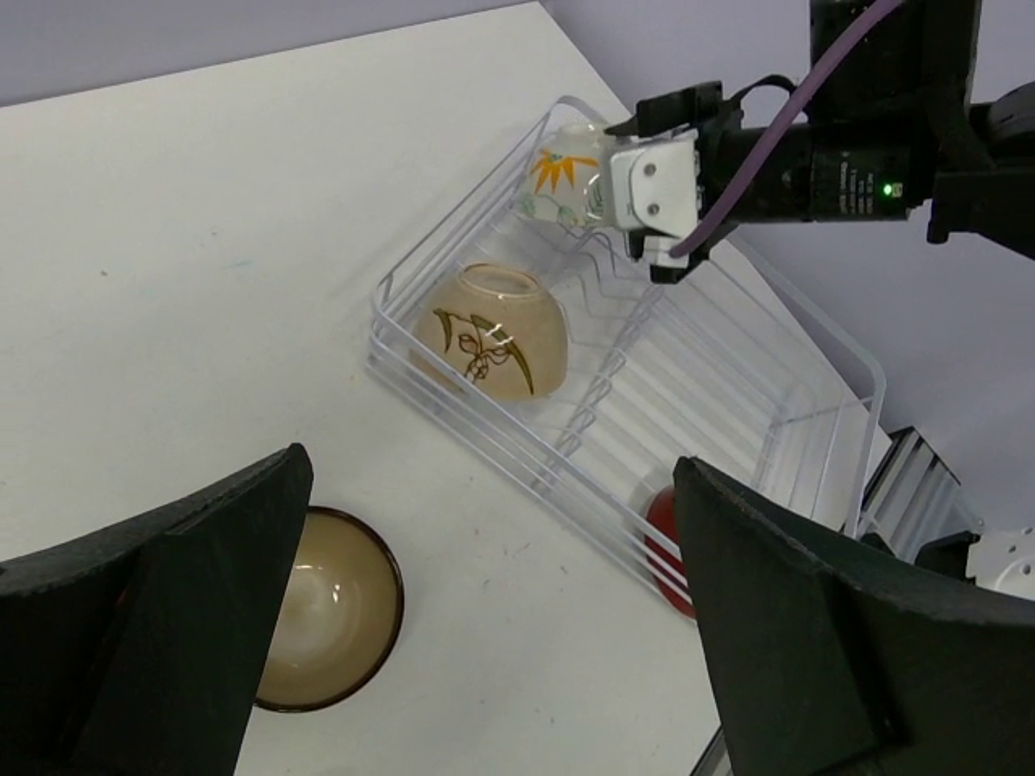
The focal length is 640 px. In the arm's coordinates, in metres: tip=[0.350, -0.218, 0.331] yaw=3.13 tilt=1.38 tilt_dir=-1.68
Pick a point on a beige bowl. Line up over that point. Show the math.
Beige bowl: pixel (340, 623)
Spot straight below the gripper: (300, 623)
Offset right in the image: about 0.025 m
Offset up in the image: about 0.001 m
Image right, in the arm's axes = (cos(yaw), sin(yaw)) = (cos(3.13), sin(3.13)) = (-1.000, 0.012)
Image up, in the arm's axes = (-sin(yaw), cos(yaw)) = (-0.012, -1.000)
Move = offset right * image right + offset up * image up = 0.025 * (-1.000, 0.012) + 0.001 * (-0.012, -1.000) = (-0.025, -0.001) m
New position = tip + move = (0.350, -0.218) + (-0.025, -0.001) = (0.325, -0.219) m
Length of the move = sqrt((-0.025)^2 + (-0.001)^2) = 0.025 m
Already lined up (within 0.02 m)? 0.025 >= 0.02, so no
